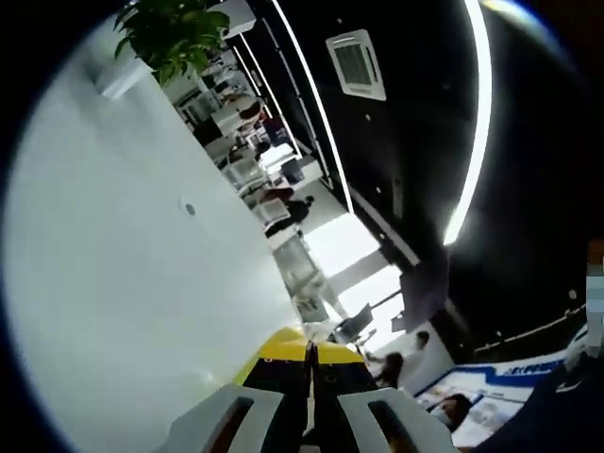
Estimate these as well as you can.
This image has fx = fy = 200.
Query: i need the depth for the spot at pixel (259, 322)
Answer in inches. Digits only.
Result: 20.7
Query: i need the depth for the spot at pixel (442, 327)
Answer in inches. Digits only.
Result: 140.1
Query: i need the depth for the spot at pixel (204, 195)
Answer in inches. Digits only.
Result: 23.6
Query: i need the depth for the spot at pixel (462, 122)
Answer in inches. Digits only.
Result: 51.0
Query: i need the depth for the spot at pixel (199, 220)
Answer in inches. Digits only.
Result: 19.4
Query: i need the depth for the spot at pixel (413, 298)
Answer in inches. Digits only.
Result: 38.2
